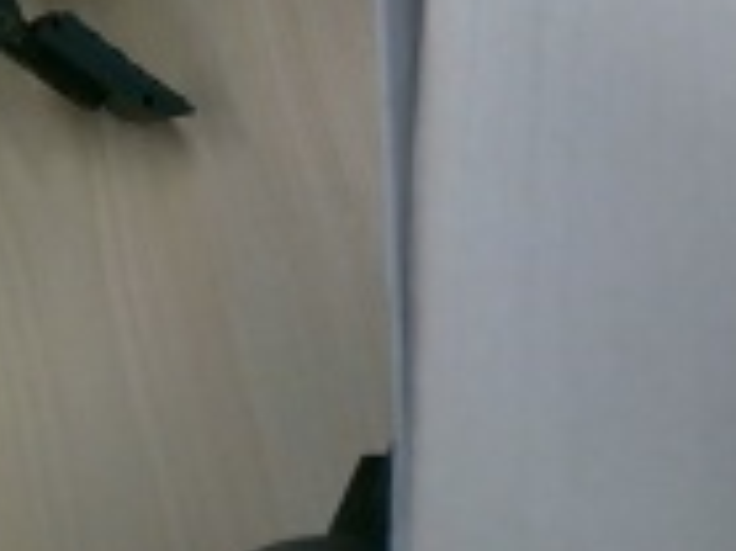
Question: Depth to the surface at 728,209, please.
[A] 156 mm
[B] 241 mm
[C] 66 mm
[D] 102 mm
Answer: [C] 66 mm

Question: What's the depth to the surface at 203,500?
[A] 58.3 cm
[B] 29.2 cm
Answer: [B] 29.2 cm

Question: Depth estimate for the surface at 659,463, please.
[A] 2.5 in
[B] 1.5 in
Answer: [A] 2.5 in

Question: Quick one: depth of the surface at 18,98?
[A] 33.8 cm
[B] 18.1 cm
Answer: [A] 33.8 cm

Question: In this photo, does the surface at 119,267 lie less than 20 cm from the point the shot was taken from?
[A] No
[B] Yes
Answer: [A] No

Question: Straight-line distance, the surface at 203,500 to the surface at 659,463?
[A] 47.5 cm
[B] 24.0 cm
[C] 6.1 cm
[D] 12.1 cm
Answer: [B] 24.0 cm

